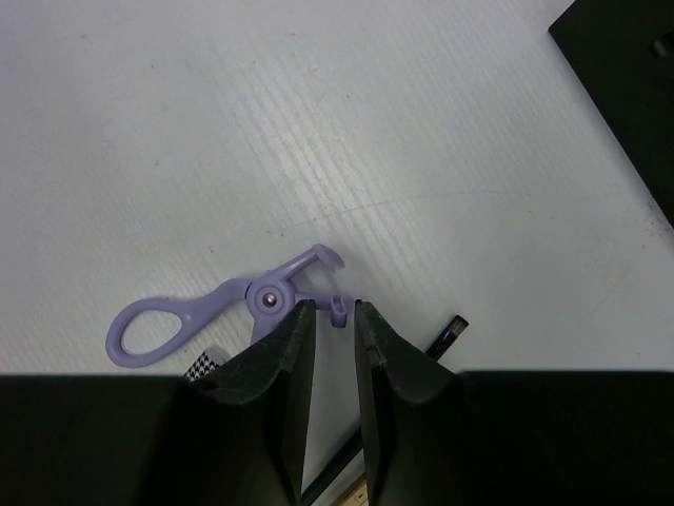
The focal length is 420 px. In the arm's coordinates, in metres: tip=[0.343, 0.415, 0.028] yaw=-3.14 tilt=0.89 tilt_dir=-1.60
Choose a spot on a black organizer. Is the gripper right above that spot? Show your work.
Black organizer: pixel (621, 85)
Going straight down, the gripper lands at: (332, 305)
Error right in the image ≈ 0.109 m
Error up in the image ≈ 0.083 m
Image right, in the arm's axes = (cos(yaw), sin(yaw)) = (cos(-3.14), sin(-3.14)) = (-1.000, -0.002)
Image up, in the arm's axes = (-sin(yaw), cos(yaw)) = (0.002, -1.000)
Move = error right × image right + error up × image up = 0.109 × (-1.000, -0.002) + 0.083 × (0.002, -1.000) = (-0.109, -0.083) m
Target = tip + move = (0.343, 0.415) + (-0.109, -0.083) = (0.234, 0.332) m
Length of the move = √((-0.109)² + (-0.083)²) = 0.137 m
Lined up (within 0.02 m)? 0.137 ≥ 0.02, so no
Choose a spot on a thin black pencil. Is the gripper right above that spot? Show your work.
Thin black pencil: pixel (447, 335)
Going straight down, the gripper lands at: (332, 305)
Error right in the image ≈ 0.046 m
Error up in the image ≈ -0.013 m
Image right, in the arm's axes = (cos(yaw), sin(yaw)) = (cos(-3.14), sin(-3.14)) = (-1.000, -0.002)
Image up, in the arm's axes = (-sin(yaw), cos(yaw)) = (0.002, -1.000)
Move = error right × image right + error up × image up = 0.046 × (-1.000, -0.002) + (-0.013) × (0.002, -1.000) = (-0.046, 0.013) m
Target = tip + move = (0.343, 0.415) + (-0.046, 0.013) = (0.297, 0.428) m
Length of the move = √((-0.046)² + 0.013²) = 0.048 m
Lined up (within 0.02 m)? 0.048 ≥ 0.02, so no
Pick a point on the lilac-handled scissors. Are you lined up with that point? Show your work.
Lilac-handled scissors: pixel (226, 304)
Going straight down, the gripper lands at: (332, 305)
Error right in the image ≈ -0.042 m
Error up in the image ≈ 0.000 m
Image right, in the arm's axes = (cos(yaw), sin(yaw)) = (cos(-3.14), sin(-3.14)) = (-1.000, -0.002)
Image up, in the arm's axes = (-sin(yaw), cos(yaw)) = (0.002, -1.000)
Move = error right × image right + error up × image up = -0.042 × (-1.000, -0.002) + 0.000 × (0.002, -1.000) = (0.042, 0.000) m
Target = tip + move = (0.343, 0.415) + (0.042, 0.000) = (0.385, 0.415) m
Length of the move = √(0.042² + 0.000²) = 0.042 m
Lined up (within 0.02 m)? 0.042 ≥ 0.02, so no
